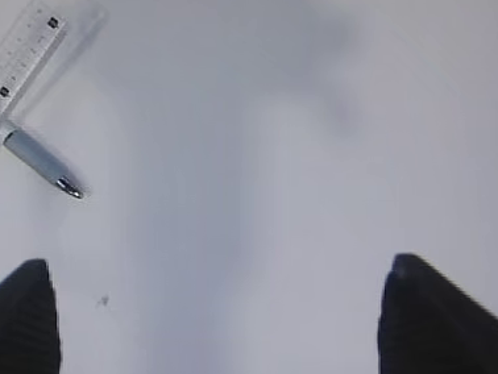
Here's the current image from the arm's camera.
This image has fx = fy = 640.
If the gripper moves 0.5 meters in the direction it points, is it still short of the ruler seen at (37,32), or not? No.
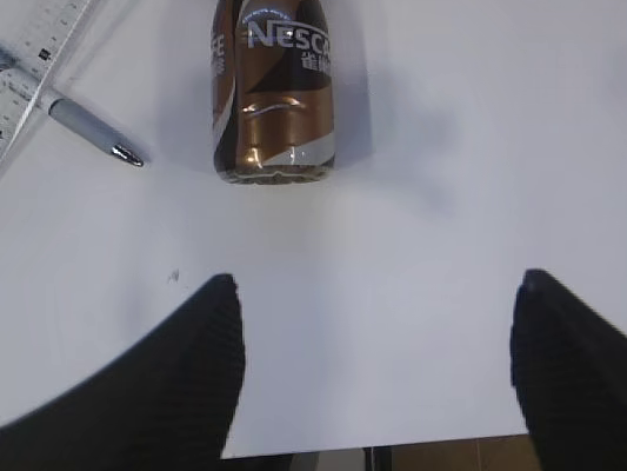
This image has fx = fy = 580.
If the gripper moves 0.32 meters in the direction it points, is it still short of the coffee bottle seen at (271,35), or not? No.
